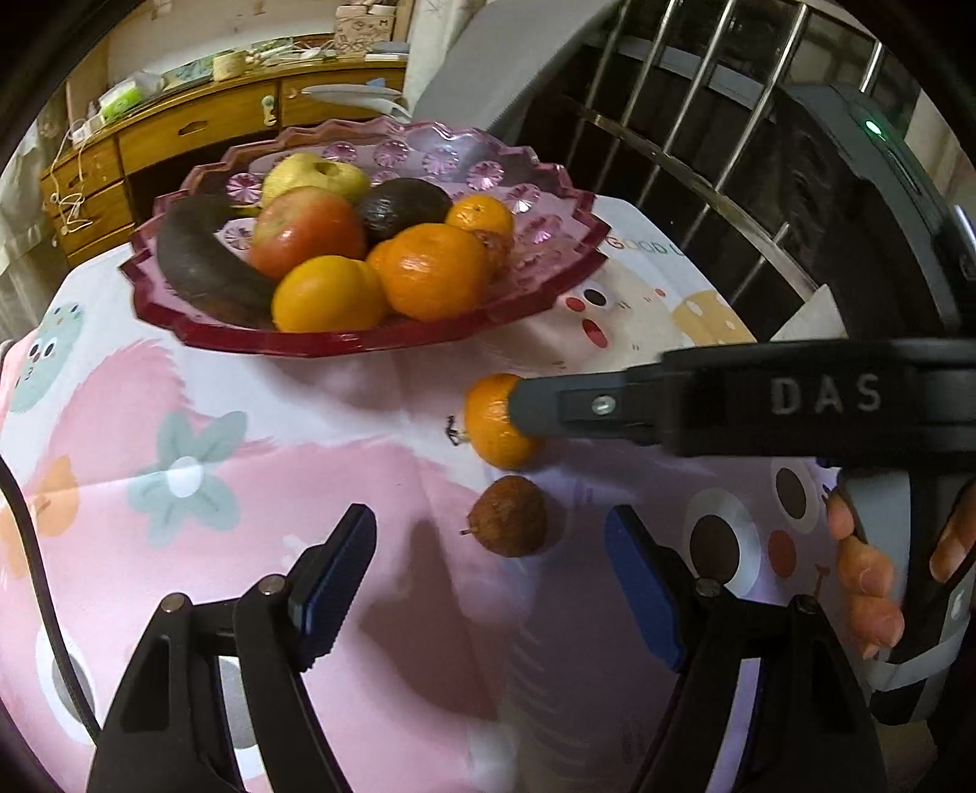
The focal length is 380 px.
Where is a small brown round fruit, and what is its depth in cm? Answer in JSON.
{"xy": [506, 518], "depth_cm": 13.0}
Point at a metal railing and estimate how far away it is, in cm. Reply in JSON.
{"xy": [709, 191], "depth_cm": 38.2}
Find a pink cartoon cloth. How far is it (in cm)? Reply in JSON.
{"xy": [168, 466], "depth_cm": 13.2}
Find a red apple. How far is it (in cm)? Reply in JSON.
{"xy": [306, 224], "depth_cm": 14.4}
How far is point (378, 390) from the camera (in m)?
0.179
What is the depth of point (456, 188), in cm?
25.2
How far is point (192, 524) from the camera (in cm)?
12.3
